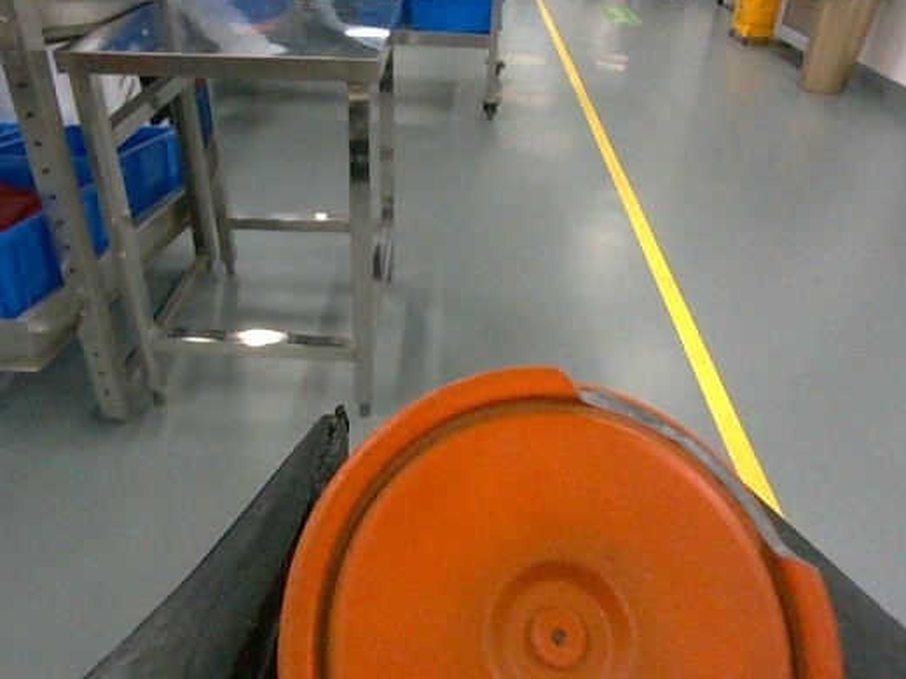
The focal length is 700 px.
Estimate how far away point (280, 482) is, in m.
0.072
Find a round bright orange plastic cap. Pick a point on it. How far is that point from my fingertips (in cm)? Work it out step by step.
Where the fingertips would meet: pixel (480, 434), depth ≈ 10.1 cm
Round bright orange plastic cap: pixel (554, 540), depth ≈ 6.5 cm
Ahead = object depth − fingertip depth = 6.5 − 10.1 = -3.6 cm
Right of the fingertips ≈ 0.4 cm
Down from the fingertips ≈ 0.2 cm
Straight-line distance = √(ahead² + right² + down²) = √((-3.6)² + 0.4² + 0.2²) = 3.6 cm
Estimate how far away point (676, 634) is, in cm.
7.0
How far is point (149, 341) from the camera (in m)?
1.478
